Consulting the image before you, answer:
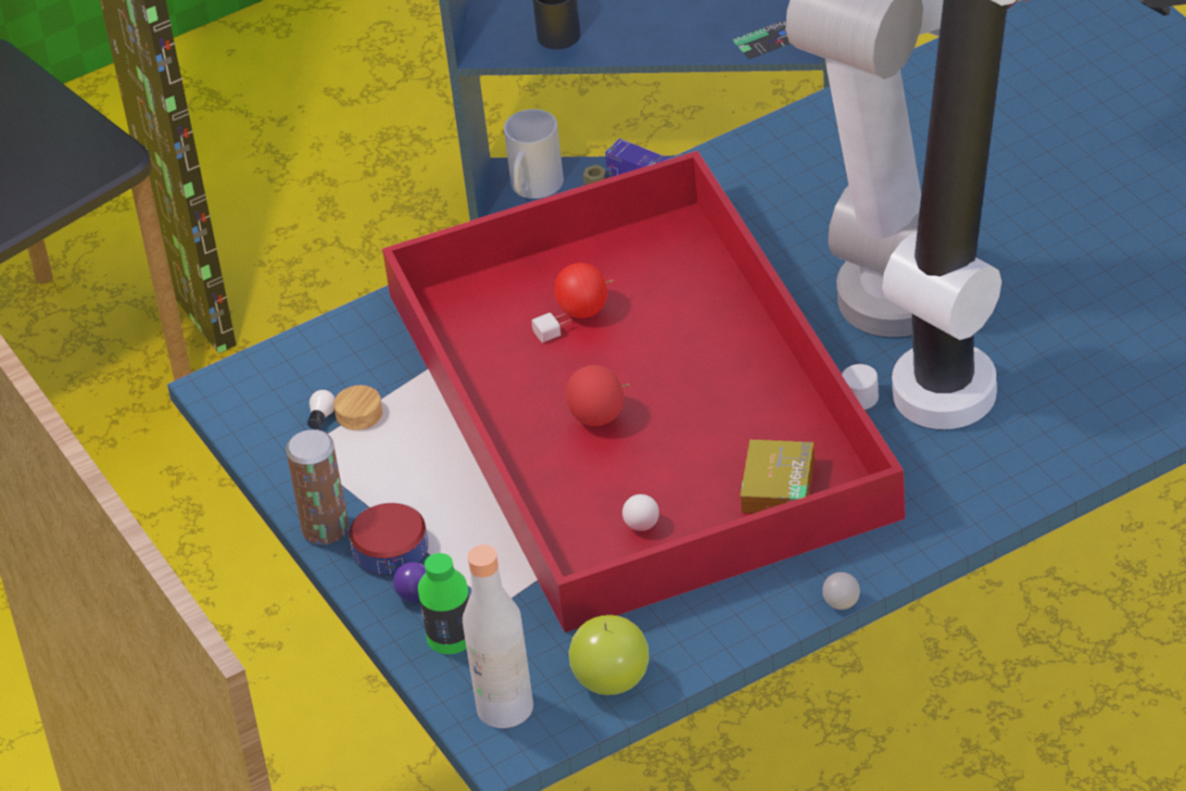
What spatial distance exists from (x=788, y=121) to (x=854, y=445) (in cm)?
59.2

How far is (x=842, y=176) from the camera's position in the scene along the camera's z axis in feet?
14.763

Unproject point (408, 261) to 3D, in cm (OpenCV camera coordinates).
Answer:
(-21.8, -15.8, 437.6)

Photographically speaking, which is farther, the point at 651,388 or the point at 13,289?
the point at 13,289

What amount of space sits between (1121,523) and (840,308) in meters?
0.988

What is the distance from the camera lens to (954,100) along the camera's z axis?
391.7 centimetres

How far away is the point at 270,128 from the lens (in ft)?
19.490

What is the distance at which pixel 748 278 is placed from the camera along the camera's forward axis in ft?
14.315

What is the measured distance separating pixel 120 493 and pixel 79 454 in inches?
64.18

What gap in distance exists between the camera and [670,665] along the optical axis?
12.948 ft

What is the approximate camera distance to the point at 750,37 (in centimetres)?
547.9

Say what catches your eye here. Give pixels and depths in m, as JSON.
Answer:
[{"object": "ball", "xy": [640, 512], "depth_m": 4.063}, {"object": "plug", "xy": [548, 326], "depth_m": 4.315}]

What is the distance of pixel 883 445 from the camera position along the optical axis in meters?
4.053

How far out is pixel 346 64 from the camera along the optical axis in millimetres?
6043

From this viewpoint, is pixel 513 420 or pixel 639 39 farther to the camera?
pixel 639 39

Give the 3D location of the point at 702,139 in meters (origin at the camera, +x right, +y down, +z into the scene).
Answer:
(0.172, -0.402, 5.830)

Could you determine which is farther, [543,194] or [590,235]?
[543,194]

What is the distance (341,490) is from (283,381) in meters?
0.274
